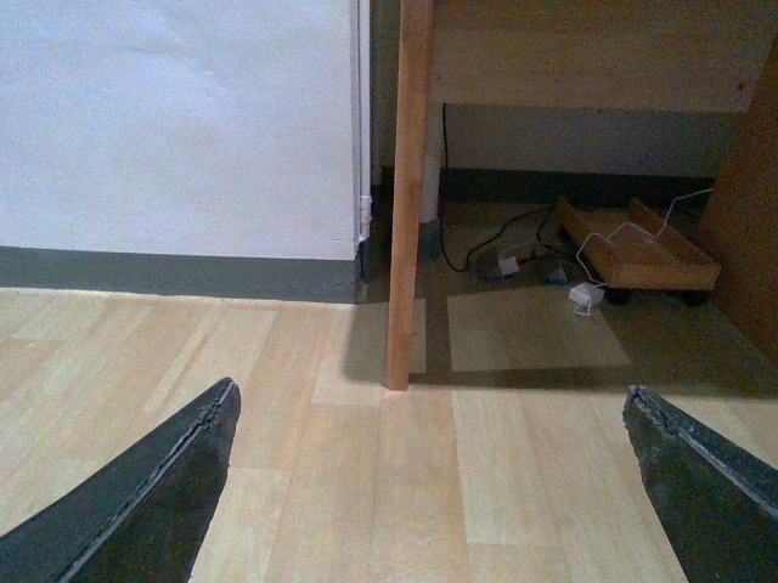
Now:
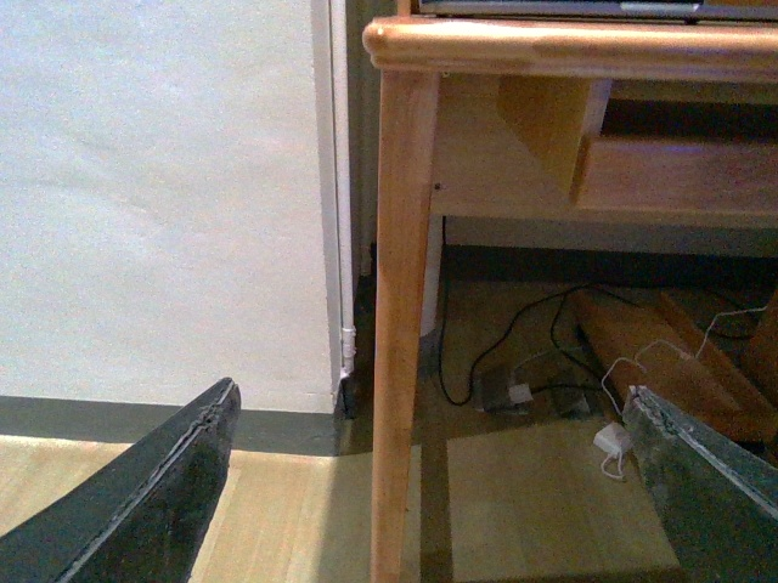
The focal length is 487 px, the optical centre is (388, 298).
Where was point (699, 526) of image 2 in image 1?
on the gripper
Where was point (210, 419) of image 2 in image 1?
on the gripper
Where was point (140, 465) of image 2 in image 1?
on the gripper
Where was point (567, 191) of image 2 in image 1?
moved
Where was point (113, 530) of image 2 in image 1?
on the gripper
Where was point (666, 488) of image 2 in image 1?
on the gripper
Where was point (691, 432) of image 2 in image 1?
on the gripper
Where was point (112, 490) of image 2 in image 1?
on the gripper
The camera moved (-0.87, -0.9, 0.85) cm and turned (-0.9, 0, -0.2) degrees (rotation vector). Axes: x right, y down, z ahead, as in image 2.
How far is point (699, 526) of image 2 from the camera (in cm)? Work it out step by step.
In image 1: it moves with the camera, so can't triangulate
Depth ≈ 8.1 cm
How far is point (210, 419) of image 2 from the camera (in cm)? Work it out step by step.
In image 1: it moves with the camera, so can't triangulate
Depth ≈ 8.5 cm
